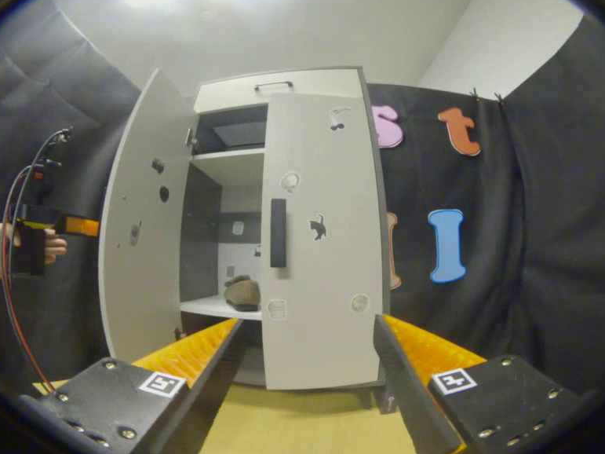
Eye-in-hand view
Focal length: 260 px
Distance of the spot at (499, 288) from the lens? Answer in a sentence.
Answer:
Measured from the camera, the spot at (499, 288) is 79.1 centimetres away.
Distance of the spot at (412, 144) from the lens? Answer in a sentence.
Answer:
Measured from the camera, the spot at (412, 144) is 89.8 centimetres away.
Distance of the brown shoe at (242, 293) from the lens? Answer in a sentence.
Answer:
Measured from the camera, the brown shoe at (242, 293) is 56.5 centimetres away.
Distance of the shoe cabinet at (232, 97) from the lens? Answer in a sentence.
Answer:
Measured from the camera, the shoe cabinet at (232, 97) is 64.1 centimetres away.
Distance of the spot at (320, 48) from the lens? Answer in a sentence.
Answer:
Measured from the camera, the spot at (320, 48) is 151.3 centimetres away.
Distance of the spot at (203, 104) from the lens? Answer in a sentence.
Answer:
Measured from the camera, the spot at (203, 104) is 64.0 centimetres away.
